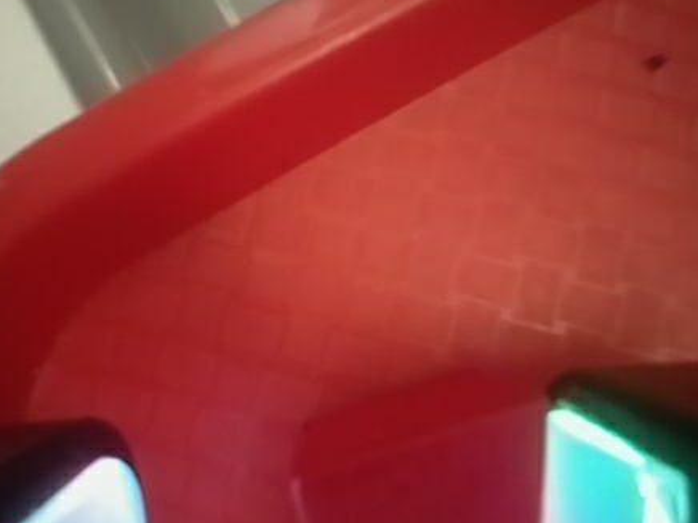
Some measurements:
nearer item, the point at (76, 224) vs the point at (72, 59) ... the point at (76, 224)
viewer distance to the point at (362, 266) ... 80 millimetres
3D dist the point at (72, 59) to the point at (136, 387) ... 61 millimetres
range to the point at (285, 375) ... 78 millimetres
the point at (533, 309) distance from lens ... 80 millimetres
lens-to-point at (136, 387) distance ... 77 millimetres
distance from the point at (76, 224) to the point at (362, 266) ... 40 millimetres
